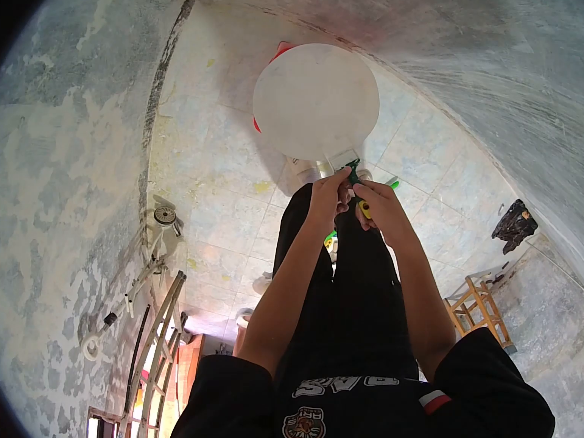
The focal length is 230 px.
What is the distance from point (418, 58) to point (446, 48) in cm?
18.6

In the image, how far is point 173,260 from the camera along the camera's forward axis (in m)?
1.181

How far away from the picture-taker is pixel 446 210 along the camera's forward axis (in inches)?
45.85

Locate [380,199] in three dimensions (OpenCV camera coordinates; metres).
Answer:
(0.142, -0.033, 0.356)

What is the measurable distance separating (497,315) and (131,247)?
105.01 inches

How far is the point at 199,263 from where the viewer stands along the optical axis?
1.413 meters

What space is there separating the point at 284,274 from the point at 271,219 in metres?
0.818

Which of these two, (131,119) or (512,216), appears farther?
(512,216)

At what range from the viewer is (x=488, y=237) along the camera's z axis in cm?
128.4

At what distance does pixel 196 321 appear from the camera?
6.000 feet

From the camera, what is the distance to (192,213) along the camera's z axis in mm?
1188

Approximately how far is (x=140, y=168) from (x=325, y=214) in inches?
38.55

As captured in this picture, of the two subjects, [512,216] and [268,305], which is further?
[512,216]

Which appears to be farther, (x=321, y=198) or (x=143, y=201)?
(x=143, y=201)

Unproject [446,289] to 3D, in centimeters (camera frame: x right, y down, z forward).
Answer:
(134.2, 62.2, 164.6)

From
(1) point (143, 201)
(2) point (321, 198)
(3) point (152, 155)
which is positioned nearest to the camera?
(2) point (321, 198)

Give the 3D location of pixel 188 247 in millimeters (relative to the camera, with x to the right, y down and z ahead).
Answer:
(-637, 168, 1326)

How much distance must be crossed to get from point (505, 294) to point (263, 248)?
7.787 feet

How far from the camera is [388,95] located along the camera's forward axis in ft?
2.738

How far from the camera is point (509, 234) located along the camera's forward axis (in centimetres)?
123.0

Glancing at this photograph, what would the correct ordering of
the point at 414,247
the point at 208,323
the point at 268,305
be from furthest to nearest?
the point at 208,323 > the point at 268,305 > the point at 414,247

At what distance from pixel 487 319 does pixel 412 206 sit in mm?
1235

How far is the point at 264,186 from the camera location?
110.8cm
